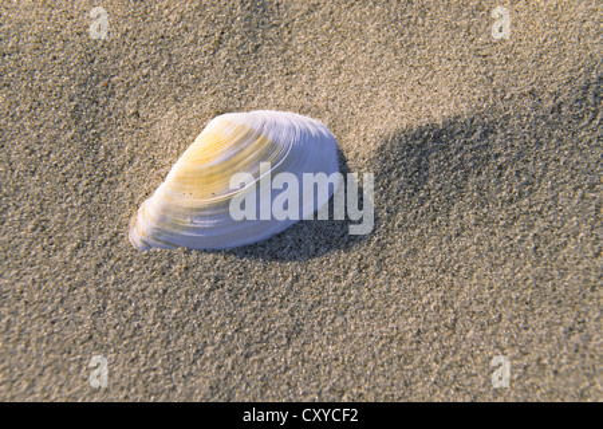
Find the depth of the seashell at (231, 164). Tell me briefly. -> Maybe 20.7 cm.
Find the depth of the surface at (472, 148). Tell me briefly. -> Maybe 21.6 cm.
Find the depth of the surface at (314, 259). Tell me briefly. -> Maybe 20.6 cm.
Find the depth of the surface at (599, 256). Tell me briefly. -> Maybe 20.3 cm.
Find the depth of the surface at (198, 203). Tell me briefly. -> Maybe 20.6 cm.
